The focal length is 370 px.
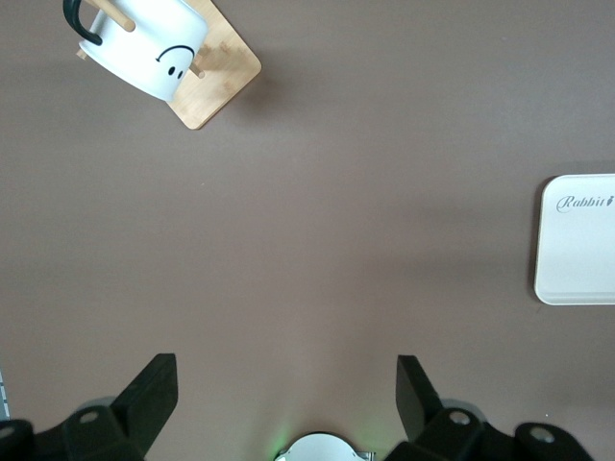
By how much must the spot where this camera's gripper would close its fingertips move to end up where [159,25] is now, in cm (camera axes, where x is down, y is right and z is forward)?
(-24.9, -12.5, 16.5)

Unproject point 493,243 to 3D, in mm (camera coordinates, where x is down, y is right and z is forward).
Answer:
(15, 312, 632)

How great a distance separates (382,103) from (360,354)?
0.45 m

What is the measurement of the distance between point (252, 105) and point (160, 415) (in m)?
0.56

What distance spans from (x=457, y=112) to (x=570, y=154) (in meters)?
0.19

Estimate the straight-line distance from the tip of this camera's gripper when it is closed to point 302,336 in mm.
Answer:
540

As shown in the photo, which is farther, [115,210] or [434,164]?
[115,210]

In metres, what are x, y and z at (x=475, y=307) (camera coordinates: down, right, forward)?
(0.130, 0.291, 0.656)

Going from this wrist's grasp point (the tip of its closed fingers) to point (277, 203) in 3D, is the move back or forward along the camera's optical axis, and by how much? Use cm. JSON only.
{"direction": "forward", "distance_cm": 48.1}

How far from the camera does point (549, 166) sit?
1.975 feet

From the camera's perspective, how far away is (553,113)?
586 mm

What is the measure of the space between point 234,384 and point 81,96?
589mm

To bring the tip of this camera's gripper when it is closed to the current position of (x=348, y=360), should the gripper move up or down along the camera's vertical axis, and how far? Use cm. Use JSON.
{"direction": "down", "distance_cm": 17.3}

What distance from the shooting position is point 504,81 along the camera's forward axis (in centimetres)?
58.2

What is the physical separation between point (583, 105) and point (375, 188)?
1.142 feet

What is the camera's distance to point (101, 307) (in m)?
0.71

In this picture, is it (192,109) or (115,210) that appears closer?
(192,109)

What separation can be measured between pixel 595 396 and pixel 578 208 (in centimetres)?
35.1

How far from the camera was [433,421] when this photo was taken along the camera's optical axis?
10.7 cm

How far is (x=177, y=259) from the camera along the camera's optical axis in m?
0.68

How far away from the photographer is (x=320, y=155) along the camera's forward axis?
62.4cm

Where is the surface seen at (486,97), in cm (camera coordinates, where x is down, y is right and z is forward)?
(-21.9, 28.1, 58.9)

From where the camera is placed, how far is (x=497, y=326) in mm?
660

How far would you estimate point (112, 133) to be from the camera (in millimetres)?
642
